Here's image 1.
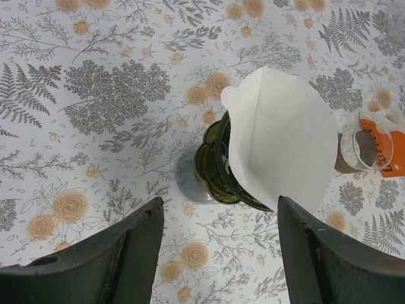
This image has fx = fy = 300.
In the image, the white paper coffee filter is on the right.
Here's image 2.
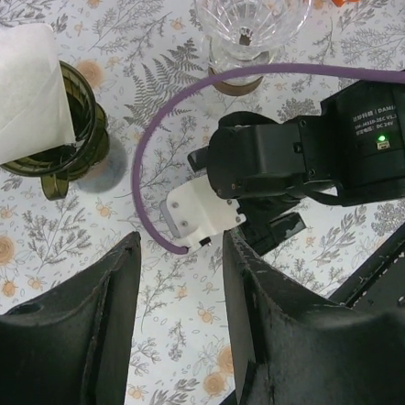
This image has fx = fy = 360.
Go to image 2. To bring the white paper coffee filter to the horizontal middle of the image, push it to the right.
